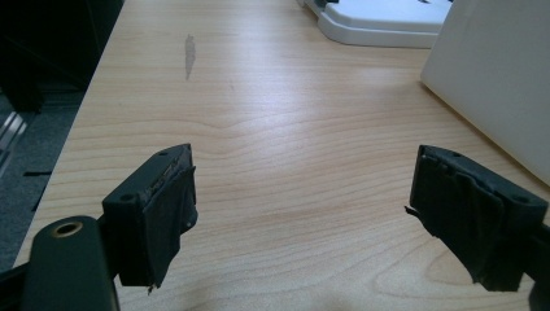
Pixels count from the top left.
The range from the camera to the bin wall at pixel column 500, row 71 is 0.198 m.
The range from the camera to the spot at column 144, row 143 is 0.161 m.
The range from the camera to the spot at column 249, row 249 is 0.122 m.
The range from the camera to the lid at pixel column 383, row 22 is 0.311 m.
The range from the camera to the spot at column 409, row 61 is 0.304 m.
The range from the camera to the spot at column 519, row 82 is 0.188 m.
